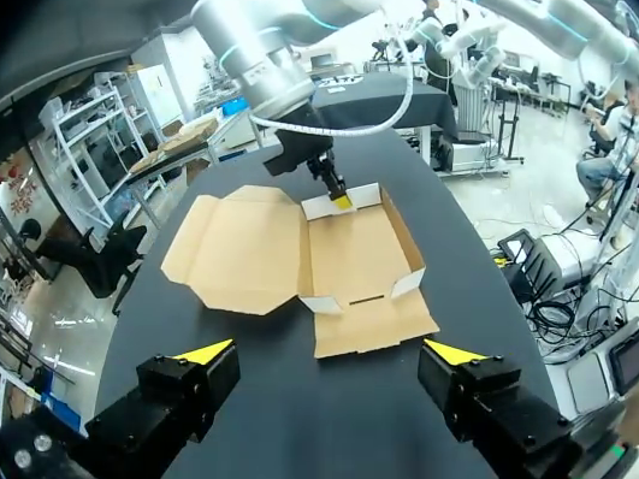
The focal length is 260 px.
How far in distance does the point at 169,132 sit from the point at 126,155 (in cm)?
142.3

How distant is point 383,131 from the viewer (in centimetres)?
72.0

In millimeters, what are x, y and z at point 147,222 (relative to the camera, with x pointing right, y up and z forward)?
(-2007, 239, 2458)

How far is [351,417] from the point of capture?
0.21 m

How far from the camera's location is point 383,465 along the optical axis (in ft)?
0.54

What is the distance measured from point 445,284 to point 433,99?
46.41 inches

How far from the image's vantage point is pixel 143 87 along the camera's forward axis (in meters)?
2.50

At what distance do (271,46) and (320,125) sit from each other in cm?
13.9

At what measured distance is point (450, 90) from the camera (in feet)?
5.52

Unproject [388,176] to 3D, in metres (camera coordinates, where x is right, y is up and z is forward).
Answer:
(0.146, 0.137, 0.519)

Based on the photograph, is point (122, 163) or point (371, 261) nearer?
point (371, 261)

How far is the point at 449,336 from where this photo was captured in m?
0.25

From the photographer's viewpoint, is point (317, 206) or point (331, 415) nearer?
point (331, 415)

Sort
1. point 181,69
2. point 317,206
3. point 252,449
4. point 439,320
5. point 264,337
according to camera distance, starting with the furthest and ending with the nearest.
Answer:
point 181,69, point 317,206, point 264,337, point 439,320, point 252,449

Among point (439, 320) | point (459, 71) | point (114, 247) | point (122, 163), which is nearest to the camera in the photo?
point (439, 320)

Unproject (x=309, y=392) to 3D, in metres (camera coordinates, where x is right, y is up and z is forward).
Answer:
(-0.012, -0.169, 0.243)

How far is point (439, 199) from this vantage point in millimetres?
430

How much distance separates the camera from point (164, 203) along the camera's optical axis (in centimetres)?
273.6

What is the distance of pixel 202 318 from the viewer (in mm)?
354

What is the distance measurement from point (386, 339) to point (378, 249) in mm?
151

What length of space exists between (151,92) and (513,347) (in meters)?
4.39

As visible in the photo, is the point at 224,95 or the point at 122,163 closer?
the point at 122,163

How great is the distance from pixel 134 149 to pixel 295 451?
12.113 feet
